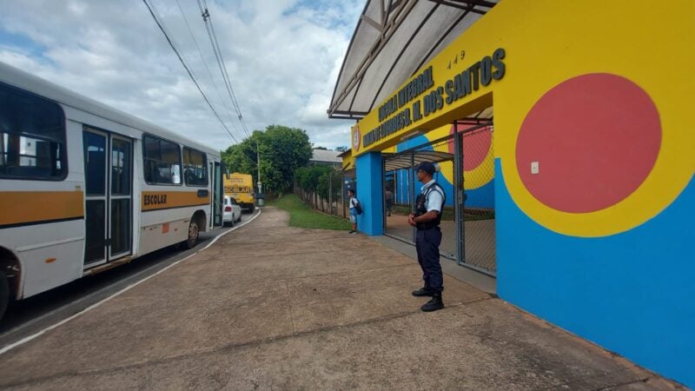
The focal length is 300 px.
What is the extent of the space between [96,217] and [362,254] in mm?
4965

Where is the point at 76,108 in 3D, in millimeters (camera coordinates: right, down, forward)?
(-3892, -1256, 4352)

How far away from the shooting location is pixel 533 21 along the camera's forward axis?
3.46 meters

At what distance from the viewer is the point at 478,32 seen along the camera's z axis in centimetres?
435

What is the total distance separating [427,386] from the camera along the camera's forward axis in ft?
7.69

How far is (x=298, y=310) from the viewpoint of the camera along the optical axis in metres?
3.86

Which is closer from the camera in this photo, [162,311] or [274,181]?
[162,311]

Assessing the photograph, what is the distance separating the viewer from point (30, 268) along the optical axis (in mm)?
3576

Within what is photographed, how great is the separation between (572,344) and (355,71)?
7.80m

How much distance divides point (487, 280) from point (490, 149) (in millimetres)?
8869

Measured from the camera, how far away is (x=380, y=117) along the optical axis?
840 cm

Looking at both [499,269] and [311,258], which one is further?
[311,258]

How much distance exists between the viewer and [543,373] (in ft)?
8.07

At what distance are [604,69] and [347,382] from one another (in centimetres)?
357

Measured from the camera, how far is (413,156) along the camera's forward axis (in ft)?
26.6

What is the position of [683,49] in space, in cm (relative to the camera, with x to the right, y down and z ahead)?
(250, -109, 225)

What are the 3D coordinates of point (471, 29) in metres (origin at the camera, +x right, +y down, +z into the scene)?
(1.84, -2.46, 4.50)

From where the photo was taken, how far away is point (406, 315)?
3.60m

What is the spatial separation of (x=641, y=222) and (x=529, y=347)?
1456mm

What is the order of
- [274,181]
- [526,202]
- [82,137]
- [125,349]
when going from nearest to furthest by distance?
1. [125,349]
2. [526,202]
3. [82,137]
4. [274,181]

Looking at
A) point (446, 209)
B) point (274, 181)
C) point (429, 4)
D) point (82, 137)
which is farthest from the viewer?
point (274, 181)

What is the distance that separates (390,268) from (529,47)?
13.2 ft

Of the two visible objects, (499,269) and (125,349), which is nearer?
(125,349)
